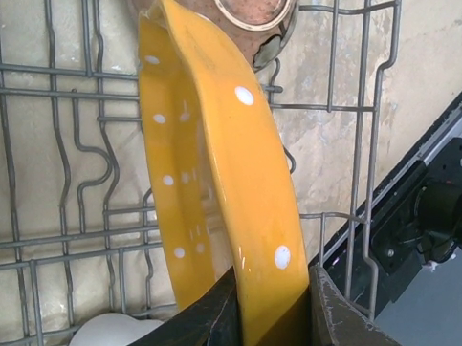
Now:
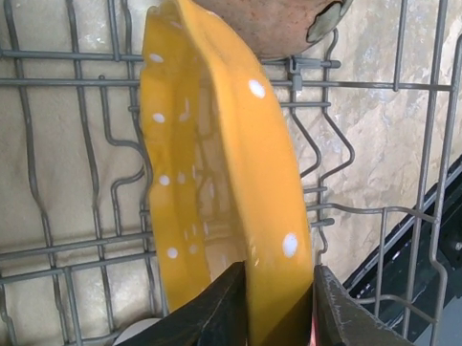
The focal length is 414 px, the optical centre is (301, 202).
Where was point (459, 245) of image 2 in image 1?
[391, 251]
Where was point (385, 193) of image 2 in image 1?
[324, 204]
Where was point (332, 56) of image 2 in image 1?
[275, 83]
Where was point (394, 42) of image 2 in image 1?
[328, 74]
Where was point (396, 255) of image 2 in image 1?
[335, 261]
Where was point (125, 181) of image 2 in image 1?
[91, 183]
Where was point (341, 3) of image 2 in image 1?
[281, 36]
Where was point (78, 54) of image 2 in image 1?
[55, 70]
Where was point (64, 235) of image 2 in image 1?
[31, 231]
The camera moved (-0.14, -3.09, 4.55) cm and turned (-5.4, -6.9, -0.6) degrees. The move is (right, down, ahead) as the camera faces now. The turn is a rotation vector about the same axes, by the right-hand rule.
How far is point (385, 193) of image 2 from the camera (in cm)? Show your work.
Same point in image 1: (324, 204)
Lens distortion: small
Without the rotation = (324, 204) rotated by (5.4, 6.9, 0.6) degrees = (375, 165)
Parallax in y = 165 - 193 = -28 px
Pixels from centre = 165 - 202 = -37 px
Depth = (focal length × move down - pixels from centre × move ahead) / parallax = (414 × (-3.09) - (-37) × 4.55) / (-28) = (-1279.26 - (-168.35)) / (-28) = -1110.91 / (-28) = 39.7 cm
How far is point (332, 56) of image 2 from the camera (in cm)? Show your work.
Same point in image 1: (275, 83)
Lens distortion: small
Without the rotation = (275, 83) rotated by (5.4, 6.9, 0.6) degrees = (326, 39)
Parallax in y = 39 - 56 = -17 px
Pixels from centre = 39 - 202 = -163 px
Depth = (focal length × move down - pixels from centre × move ahead) / parallax = (414 × (-3.09) - (-163) × 4.55) / (-17) = (-1279.26 - (-741.65)) / (-17) = -537.61 / (-17) = 31.6 cm
